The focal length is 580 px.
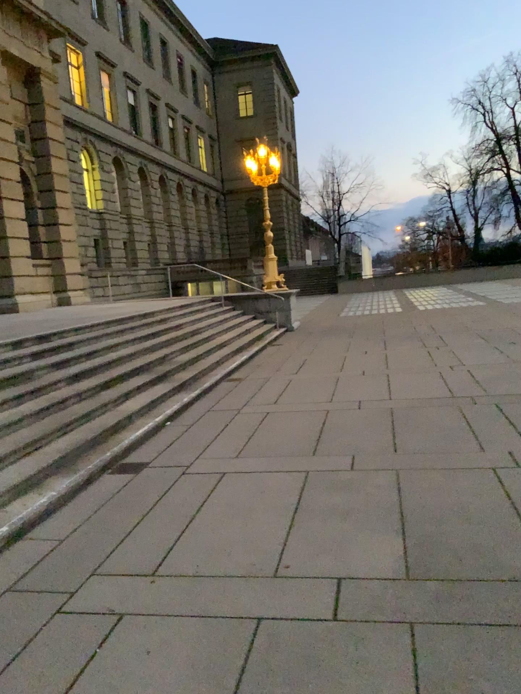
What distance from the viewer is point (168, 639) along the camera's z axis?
110 inches

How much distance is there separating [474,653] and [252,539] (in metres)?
1.59

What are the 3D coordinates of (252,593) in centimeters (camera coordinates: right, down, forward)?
(-4, 137, 312)

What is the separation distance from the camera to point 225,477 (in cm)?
490

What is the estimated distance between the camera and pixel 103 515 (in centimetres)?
433

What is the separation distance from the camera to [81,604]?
315 centimetres

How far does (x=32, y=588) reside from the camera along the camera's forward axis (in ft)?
11.1

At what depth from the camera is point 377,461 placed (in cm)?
492

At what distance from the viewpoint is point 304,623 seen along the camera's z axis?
281 centimetres

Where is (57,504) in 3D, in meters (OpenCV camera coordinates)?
(-1.59, 1.30, 4.55)

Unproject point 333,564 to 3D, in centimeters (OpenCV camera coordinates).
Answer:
(43, 130, 335)

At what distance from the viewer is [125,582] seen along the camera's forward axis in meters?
3.34

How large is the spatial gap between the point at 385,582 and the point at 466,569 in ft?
1.51

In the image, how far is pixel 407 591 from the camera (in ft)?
9.85
